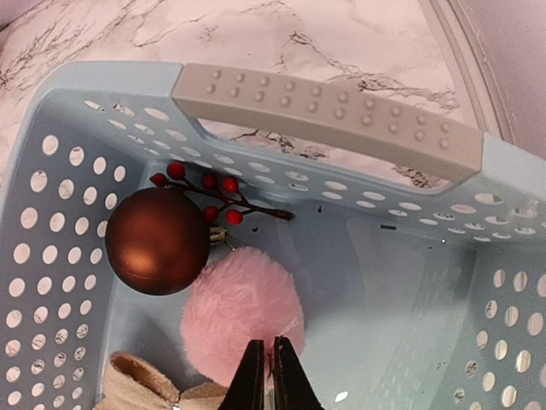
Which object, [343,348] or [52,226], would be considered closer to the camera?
[52,226]

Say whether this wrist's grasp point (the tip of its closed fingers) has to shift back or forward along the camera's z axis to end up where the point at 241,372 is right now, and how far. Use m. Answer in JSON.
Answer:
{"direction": "back", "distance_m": 0.022}

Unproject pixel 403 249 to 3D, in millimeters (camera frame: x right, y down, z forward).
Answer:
(68, 23, 133)

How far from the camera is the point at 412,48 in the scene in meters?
0.150

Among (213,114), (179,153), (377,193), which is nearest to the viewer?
(213,114)

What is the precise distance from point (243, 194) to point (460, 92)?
0.150 m

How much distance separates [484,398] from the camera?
0.082 metres

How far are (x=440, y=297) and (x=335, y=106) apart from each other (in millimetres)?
120

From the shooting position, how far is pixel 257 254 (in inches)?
4.81

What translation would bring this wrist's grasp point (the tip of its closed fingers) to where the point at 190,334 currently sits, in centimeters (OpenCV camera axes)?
(-3.3, 0.3, 1.8)

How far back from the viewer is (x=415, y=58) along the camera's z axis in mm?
149

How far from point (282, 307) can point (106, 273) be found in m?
0.101

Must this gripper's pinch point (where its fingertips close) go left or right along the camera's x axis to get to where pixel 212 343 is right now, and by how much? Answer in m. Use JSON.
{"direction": "left", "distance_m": 0.022}

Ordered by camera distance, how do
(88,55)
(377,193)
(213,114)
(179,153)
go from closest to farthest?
(213,114), (377,193), (179,153), (88,55)

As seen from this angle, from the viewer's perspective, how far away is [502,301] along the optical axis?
96mm

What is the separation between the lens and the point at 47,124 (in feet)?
0.289

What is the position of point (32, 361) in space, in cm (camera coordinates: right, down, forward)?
(-11.0, 7.5, 9.4)

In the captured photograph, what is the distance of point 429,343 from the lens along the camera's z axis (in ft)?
0.407

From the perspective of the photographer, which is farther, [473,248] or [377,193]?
[473,248]

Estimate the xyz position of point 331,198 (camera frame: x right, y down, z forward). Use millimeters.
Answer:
(29, -2, 127)

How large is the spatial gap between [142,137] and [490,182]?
0.125 metres

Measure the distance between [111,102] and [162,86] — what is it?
0.086ft

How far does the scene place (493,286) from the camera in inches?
4.18

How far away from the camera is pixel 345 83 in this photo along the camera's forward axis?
0.152 m

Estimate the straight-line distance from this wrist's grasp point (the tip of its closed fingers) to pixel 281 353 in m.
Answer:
0.015

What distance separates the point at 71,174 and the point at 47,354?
8.9cm

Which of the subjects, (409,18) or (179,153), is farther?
(409,18)
